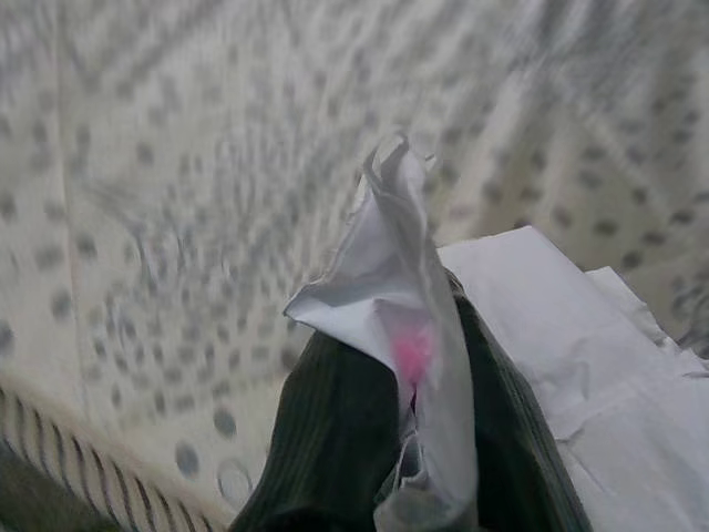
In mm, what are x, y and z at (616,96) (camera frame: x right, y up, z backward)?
(93, 59, -159)

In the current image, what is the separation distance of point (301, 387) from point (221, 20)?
0.160 m

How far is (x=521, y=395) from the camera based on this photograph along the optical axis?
64 mm

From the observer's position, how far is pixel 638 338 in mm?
99

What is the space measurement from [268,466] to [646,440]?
0.236 feet

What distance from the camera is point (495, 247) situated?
11.9 centimetres

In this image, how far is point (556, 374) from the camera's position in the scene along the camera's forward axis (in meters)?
0.096

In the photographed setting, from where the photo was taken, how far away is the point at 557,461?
62mm

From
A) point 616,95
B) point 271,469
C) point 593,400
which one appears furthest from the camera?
point 616,95

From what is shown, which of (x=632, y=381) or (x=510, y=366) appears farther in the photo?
(x=632, y=381)

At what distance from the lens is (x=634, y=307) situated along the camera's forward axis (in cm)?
10.5

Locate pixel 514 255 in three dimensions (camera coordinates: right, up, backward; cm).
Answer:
(4.1, 0.2, -11.7)

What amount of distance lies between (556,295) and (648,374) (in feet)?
0.090

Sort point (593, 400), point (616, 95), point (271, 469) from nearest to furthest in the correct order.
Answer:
1. point (271, 469)
2. point (593, 400)
3. point (616, 95)

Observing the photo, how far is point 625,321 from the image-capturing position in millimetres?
102

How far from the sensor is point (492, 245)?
11.9cm

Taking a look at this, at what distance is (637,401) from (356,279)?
0.063 meters

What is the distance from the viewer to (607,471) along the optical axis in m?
0.082

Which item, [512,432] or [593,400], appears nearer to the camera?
[512,432]

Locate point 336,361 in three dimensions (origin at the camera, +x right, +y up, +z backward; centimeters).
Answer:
(-0.3, -1.4, -6.4)

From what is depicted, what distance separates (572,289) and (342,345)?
0.246 ft
